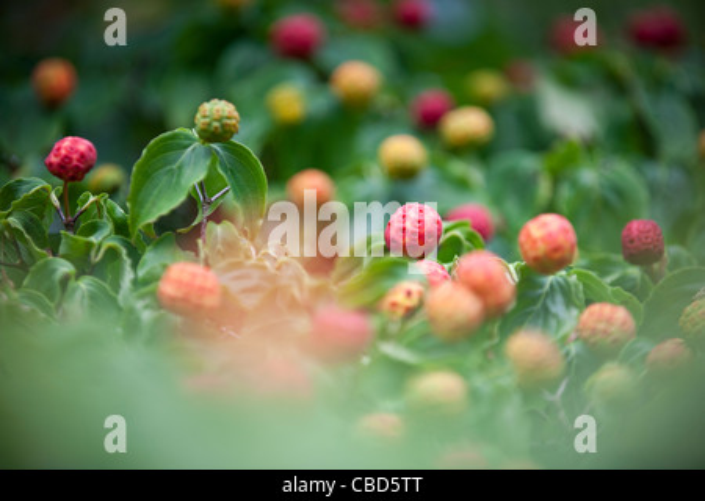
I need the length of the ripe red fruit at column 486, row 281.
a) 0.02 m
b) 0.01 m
a)
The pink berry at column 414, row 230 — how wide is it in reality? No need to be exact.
0.02 m
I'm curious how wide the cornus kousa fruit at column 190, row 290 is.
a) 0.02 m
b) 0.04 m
a)
